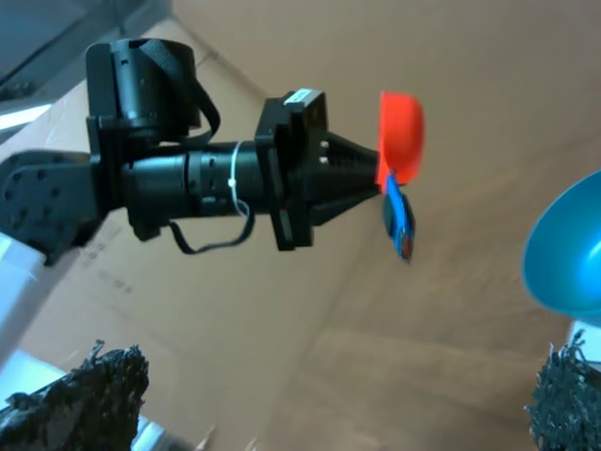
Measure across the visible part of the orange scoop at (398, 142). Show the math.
True size: about 2.5 cm
Edge pixels: (378, 141), (422, 144)
Size in pixels = sqrt((422 - 378)^2 + (144 - 141)^2) = 44 px
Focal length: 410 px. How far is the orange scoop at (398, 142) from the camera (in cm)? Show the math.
Distance from the camera = focal length * true size / size in pixels = 410 * 2.5 / 44 = 23.3 cm
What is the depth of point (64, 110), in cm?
90.1
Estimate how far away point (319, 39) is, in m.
0.733
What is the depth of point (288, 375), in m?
0.992
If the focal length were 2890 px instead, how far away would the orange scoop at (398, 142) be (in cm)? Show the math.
Distance from the camera = focal length * true size / size in pixels = 2890 * 2.5 / 44 = 164.2 cm
